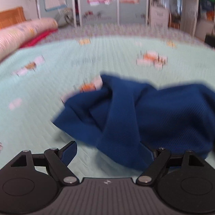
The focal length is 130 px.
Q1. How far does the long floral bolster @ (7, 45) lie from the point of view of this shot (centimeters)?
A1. ~54.9 centimeters

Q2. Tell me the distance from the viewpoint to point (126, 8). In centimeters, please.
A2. ~174.6 centimeters

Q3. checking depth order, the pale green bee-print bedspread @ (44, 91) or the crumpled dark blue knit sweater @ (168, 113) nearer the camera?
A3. the crumpled dark blue knit sweater

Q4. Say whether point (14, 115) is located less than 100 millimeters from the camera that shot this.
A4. no

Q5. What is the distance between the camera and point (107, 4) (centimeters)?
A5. ~167.5 centimeters

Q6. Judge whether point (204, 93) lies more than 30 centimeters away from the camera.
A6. no

